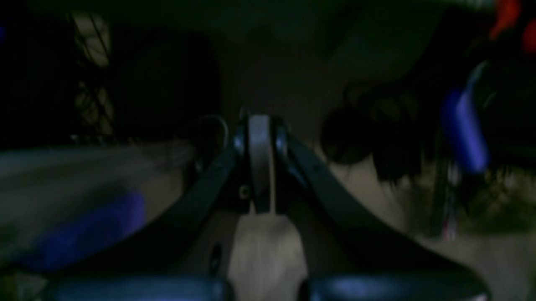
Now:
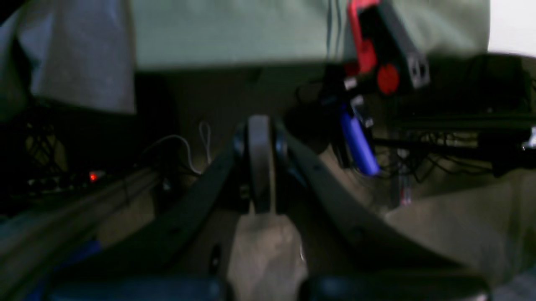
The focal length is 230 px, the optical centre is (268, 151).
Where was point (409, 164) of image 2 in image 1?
[459, 193]
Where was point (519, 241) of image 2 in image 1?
out of view
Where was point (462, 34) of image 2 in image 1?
out of view
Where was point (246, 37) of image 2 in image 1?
out of view
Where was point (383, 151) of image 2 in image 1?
[429, 169]
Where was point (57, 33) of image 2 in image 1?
out of view
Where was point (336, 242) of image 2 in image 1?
on the gripper
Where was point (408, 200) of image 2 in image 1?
[452, 235]
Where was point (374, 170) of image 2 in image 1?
[480, 164]
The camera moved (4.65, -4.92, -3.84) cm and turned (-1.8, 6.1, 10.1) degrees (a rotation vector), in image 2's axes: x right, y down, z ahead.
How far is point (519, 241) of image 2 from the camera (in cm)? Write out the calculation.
Same point in image 1: out of view, so can't triangulate
Depth by eye ≈ 138.9 cm
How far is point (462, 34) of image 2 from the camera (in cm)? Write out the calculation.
Same point in image 1: out of view, so can't triangulate
Depth by eye ≈ 22.5 cm
